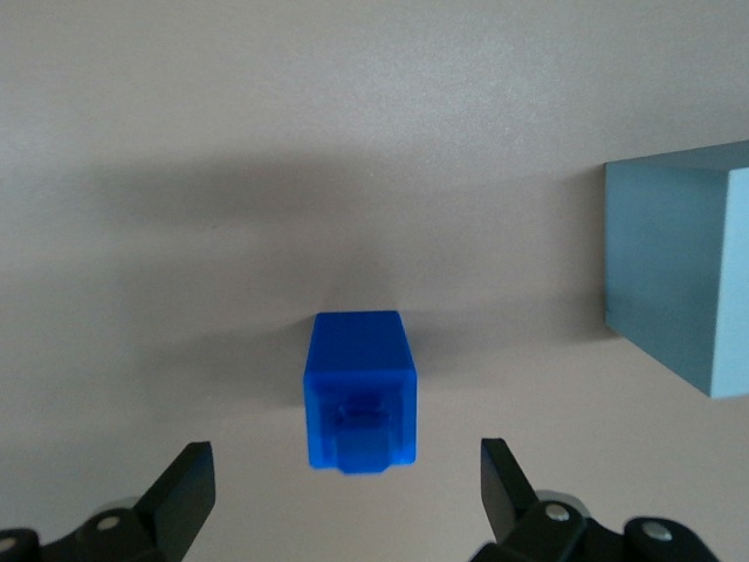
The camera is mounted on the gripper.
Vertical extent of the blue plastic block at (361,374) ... 3.2 inches
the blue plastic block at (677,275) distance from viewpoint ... 7.2 inches
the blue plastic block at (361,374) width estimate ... 1.7 inches
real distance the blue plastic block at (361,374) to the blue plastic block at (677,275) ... 5.3 inches
